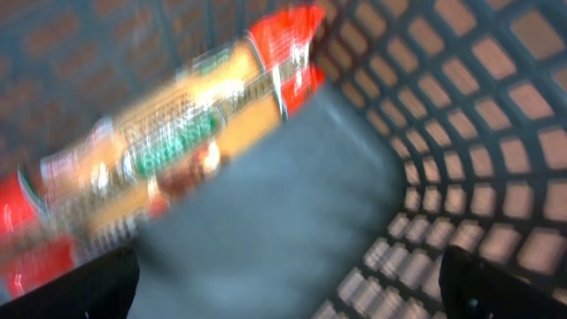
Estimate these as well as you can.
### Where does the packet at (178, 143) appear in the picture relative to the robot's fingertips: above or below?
The packet at (178, 143) appears above the robot's fingertips in the picture.

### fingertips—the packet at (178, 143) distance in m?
The gap is 0.147 m.

